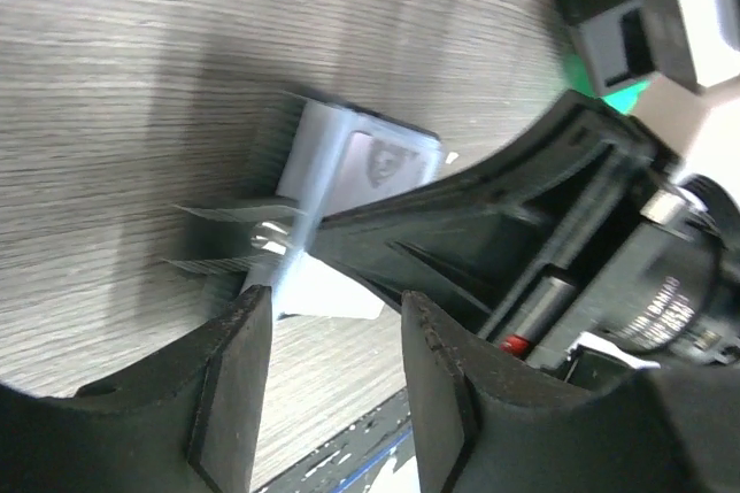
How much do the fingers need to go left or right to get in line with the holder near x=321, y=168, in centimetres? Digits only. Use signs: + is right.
-0.6
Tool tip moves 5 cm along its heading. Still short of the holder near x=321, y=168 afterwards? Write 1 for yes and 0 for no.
1
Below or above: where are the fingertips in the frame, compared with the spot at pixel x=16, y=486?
above
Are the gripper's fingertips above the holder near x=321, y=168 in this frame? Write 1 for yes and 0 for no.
0
